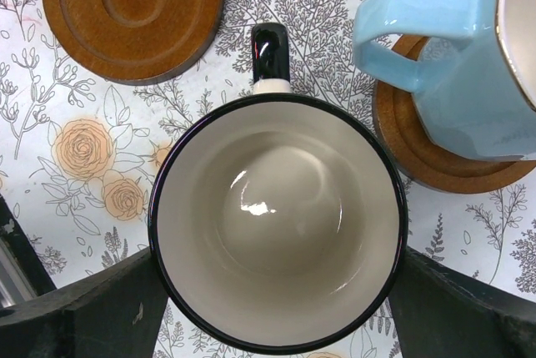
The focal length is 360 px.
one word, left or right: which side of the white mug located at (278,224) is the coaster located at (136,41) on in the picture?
Left.
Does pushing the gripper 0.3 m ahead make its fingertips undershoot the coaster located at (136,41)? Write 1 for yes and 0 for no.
0
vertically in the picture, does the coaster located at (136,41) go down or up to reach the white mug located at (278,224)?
Down.
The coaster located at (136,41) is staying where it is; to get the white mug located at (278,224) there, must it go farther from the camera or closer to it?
Farther.
